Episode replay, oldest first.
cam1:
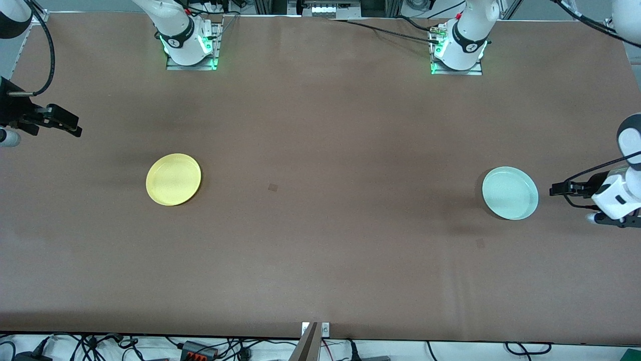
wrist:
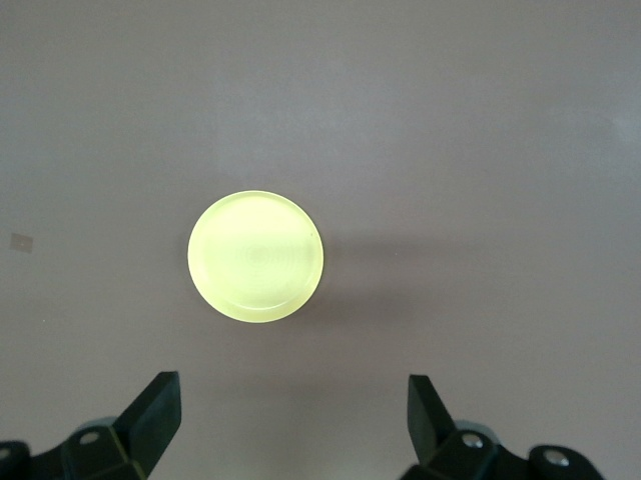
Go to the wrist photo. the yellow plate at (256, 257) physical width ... 188 millimetres
